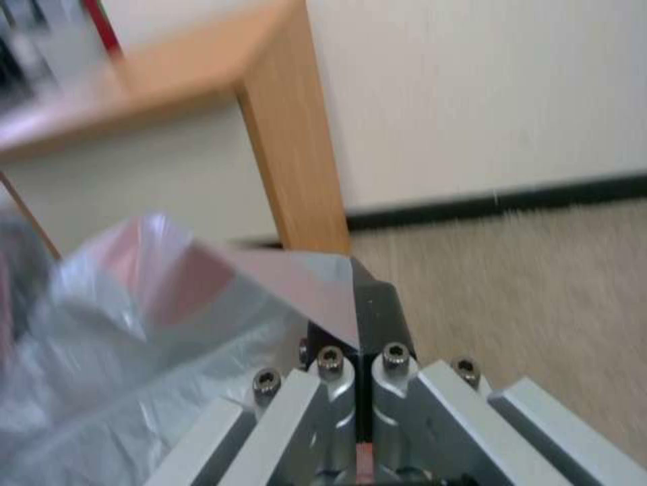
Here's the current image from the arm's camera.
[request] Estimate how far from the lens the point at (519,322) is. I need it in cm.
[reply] ~62.3 cm
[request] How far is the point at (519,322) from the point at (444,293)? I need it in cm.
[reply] ~14.3 cm
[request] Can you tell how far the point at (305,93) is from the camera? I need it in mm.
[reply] ~558 mm
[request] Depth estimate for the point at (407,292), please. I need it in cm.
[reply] ~72.4 cm
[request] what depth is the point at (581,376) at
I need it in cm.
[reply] ~53.6 cm
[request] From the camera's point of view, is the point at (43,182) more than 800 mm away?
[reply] No
